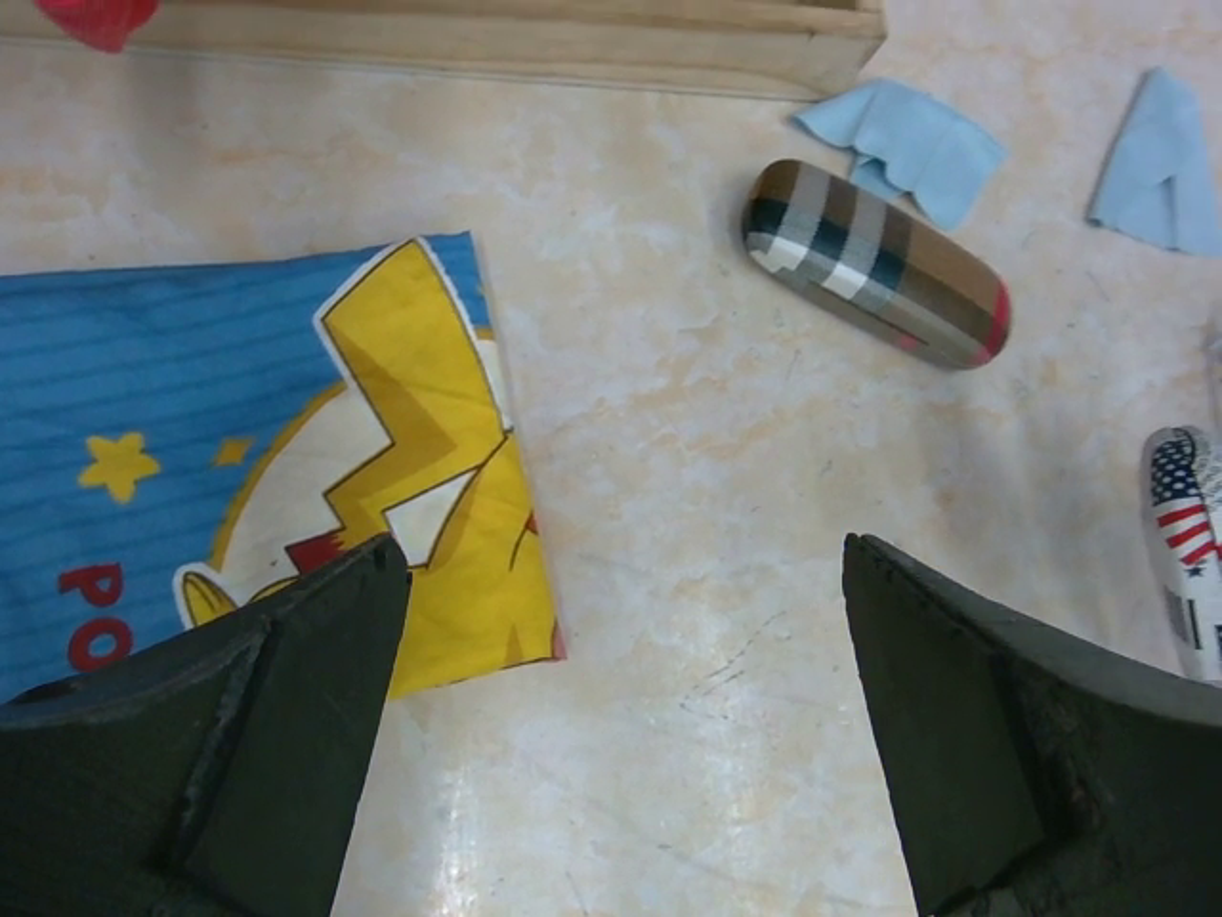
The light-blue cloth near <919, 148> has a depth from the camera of forty-three centimetres.
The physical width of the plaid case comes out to six centimetres.
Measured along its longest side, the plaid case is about fifteen centimetres.
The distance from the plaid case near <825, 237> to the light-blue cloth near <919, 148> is twelve centimetres.
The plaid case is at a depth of thirty-six centimetres.
